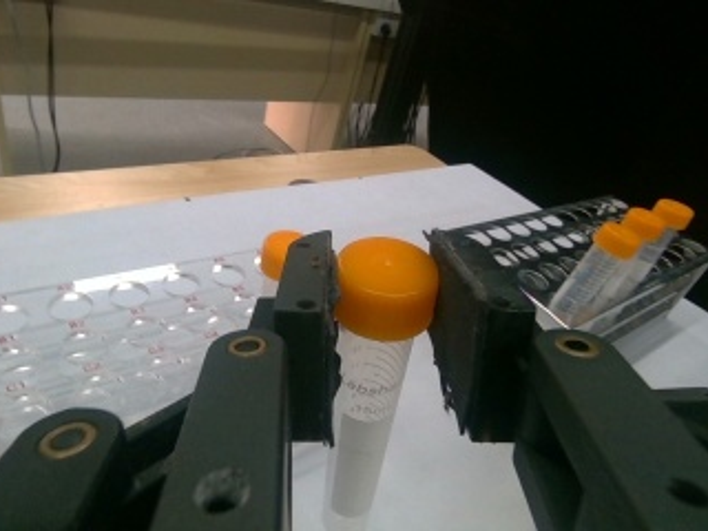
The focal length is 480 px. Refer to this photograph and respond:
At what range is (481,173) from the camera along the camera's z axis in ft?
2.072

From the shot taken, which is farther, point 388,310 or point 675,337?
point 675,337

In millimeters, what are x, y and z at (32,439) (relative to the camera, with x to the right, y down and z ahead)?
(-39, 21, 55)

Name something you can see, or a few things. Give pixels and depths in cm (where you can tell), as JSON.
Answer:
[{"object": "clear rack", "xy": [85, 332]}, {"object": "orange-capped tube", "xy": [370, 375], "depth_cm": 10.1}]

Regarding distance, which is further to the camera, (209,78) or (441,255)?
(209,78)

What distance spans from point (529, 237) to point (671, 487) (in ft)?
1.025

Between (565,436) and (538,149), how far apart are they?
1.289m

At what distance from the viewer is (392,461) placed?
0.258 m

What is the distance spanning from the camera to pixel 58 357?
0.173 metres

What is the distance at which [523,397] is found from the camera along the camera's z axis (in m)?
0.079

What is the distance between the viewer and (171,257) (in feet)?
1.122

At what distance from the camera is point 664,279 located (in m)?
0.360

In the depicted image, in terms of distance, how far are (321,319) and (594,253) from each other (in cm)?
23.4

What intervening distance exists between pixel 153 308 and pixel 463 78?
1383 millimetres

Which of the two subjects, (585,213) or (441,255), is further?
(585,213)

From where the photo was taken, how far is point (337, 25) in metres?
1.616

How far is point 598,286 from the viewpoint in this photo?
0.899 ft

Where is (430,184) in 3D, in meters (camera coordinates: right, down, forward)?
(0.088, -0.094, 0.562)
